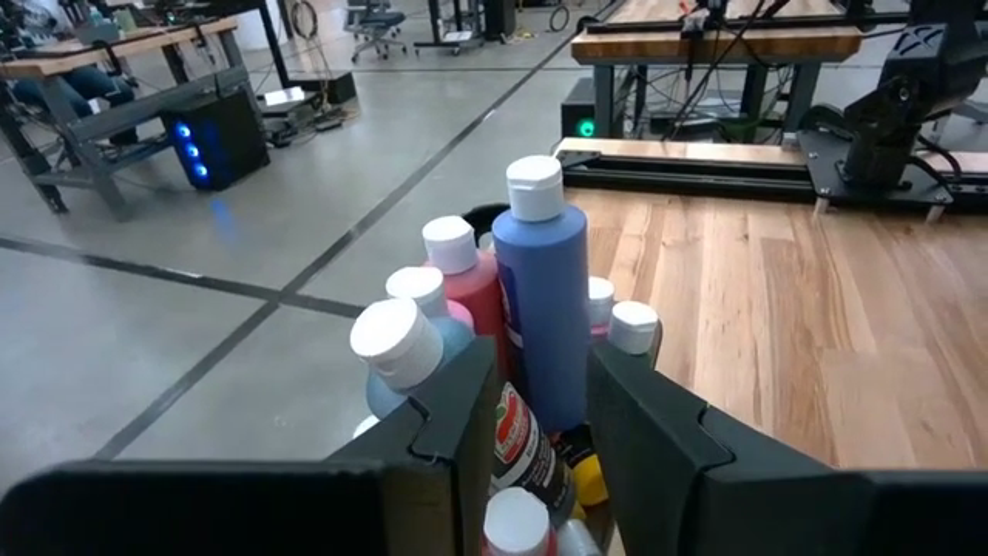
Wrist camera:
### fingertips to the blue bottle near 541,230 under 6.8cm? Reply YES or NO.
NO.

